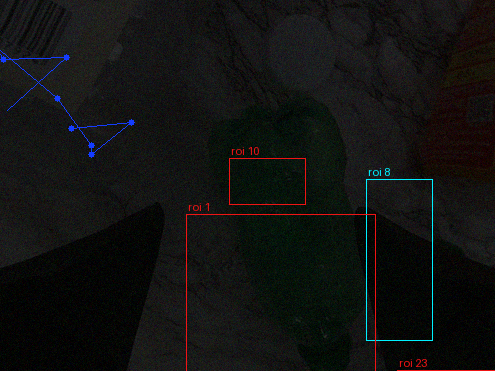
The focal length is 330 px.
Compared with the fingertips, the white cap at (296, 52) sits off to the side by two centimetres right.
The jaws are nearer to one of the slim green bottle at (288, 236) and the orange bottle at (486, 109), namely the slim green bottle.
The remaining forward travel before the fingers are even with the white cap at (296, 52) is eight centimetres.
